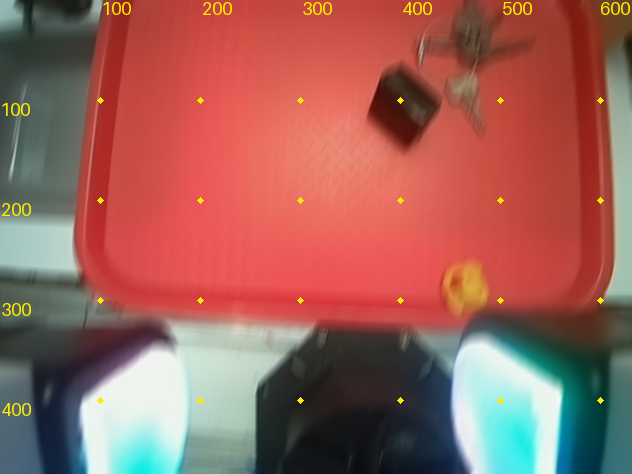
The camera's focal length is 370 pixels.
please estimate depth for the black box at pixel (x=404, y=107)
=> 25.8 cm
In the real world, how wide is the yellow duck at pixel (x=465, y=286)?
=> 3.5 cm
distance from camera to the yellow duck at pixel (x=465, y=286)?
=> 28.7 cm
